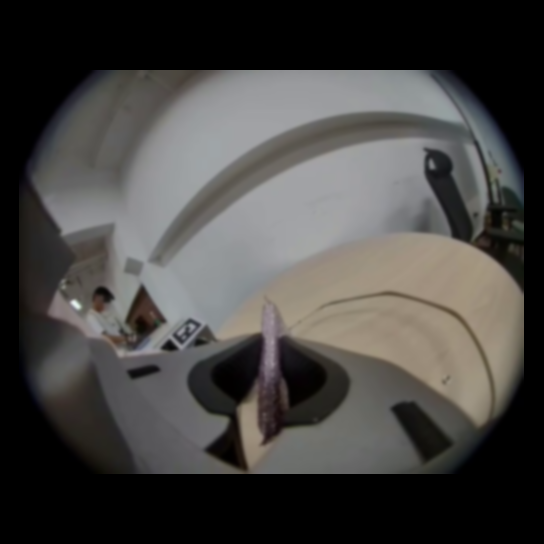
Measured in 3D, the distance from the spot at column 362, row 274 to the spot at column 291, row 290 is 276 millimeters.
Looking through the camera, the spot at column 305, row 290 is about 445 millimeters away.
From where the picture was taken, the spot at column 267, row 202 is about 725 millimeters away.
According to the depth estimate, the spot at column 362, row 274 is 334 millimeters from the camera.
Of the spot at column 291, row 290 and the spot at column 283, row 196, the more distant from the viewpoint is the spot at column 283, row 196.
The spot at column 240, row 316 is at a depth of 513 millimeters.
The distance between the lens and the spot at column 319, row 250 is 778 millimeters.
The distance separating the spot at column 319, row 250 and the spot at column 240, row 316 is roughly 639 millimeters.
